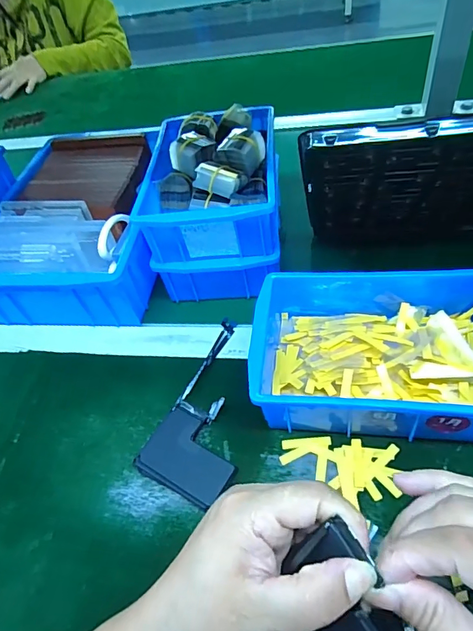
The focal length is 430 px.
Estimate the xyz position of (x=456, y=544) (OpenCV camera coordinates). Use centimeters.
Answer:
(8.2, 8.6, 16.1)

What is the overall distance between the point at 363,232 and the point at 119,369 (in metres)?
0.31

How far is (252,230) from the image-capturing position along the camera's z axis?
15.56 inches

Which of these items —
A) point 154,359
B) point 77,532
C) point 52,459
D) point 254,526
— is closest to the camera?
point 254,526

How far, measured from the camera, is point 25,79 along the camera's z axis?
1.01m

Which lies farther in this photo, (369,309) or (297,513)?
(369,309)

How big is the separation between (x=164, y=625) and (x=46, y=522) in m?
0.20

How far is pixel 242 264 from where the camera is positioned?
1.401ft

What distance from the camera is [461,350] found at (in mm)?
352

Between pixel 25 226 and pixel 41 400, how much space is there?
0.660 ft

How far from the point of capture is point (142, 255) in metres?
0.47

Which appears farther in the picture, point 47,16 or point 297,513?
point 47,16

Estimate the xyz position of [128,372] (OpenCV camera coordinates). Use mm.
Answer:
(-108, 57, 431)

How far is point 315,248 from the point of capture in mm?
526

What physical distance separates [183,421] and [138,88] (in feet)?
2.53

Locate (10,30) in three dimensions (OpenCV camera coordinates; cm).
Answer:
(-58.6, -73.7, 111.1)

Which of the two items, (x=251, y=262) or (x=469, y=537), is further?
(x=251, y=262)

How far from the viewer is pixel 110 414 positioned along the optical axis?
0.40 meters

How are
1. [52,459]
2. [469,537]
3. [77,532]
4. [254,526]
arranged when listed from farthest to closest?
[52,459], [77,532], [254,526], [469,537]

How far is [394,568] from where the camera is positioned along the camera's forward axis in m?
0.17

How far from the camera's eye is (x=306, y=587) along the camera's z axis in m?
0.17

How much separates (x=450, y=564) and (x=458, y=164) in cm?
27.4

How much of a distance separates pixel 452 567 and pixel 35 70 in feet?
4.03
